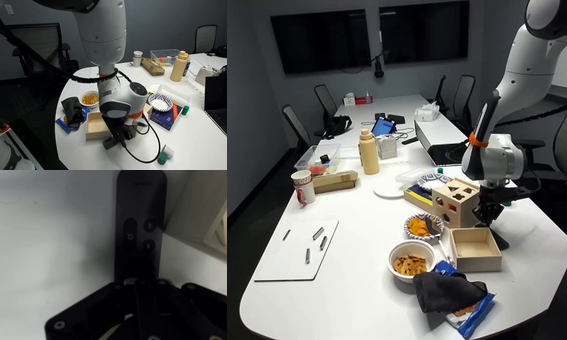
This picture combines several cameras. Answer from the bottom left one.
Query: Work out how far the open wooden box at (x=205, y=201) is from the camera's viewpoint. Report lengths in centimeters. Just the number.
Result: 13.2
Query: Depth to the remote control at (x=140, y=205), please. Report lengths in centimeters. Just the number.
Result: 15.7
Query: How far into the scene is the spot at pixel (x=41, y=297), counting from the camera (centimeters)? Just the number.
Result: 16.9
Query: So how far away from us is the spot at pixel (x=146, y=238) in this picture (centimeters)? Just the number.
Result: 16.5
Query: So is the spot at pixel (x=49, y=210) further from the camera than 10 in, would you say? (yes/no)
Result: No.
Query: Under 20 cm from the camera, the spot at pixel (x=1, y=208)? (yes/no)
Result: Yes.
